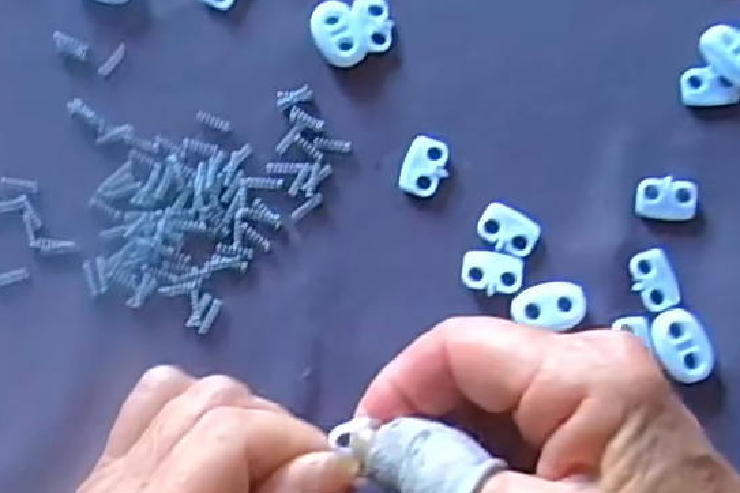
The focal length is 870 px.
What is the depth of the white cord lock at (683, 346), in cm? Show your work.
Endpoints: (663, 311), (699, 382)
Physical size ≈ 2.5 cm
Apparent size = sqrt((699 - 663)^2 + (382 - 311)^2) = 80 px
Depth = focal length * physical size / apparent size = 870 * 2.5 / 80 = 27.2 cm
